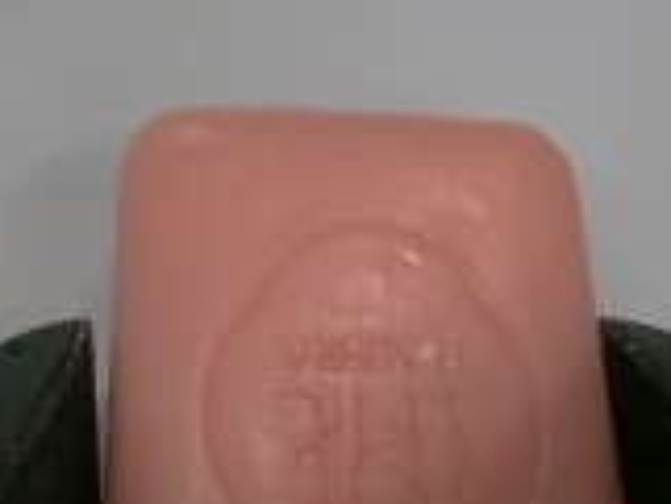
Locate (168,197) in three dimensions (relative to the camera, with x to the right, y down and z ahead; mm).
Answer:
(-15, -5, 80)

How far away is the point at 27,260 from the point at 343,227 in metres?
0.056

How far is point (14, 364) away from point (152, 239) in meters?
0.018

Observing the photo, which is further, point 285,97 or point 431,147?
point 285,97

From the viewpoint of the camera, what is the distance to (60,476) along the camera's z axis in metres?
0.076

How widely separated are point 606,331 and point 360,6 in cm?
7.4

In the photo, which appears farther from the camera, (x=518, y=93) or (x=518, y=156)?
(x=518, y=93)

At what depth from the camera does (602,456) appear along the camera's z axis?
8.0 centimetres

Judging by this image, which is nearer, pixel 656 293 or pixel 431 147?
pixel 431 147

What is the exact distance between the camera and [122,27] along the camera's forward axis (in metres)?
0.137

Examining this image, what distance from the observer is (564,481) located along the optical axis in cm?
7.7

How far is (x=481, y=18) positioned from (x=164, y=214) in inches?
3.29

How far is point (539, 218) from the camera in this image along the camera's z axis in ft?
0.280

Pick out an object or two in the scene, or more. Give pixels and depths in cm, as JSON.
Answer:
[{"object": "pink soap bar", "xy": [373, 476], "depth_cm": 7.3}]

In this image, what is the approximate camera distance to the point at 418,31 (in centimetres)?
14.4

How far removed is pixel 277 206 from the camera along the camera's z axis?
81 mm

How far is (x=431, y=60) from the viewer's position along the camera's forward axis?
0.466 ft

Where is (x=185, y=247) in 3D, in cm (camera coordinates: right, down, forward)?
(-1.3, 0.0, 7.8)
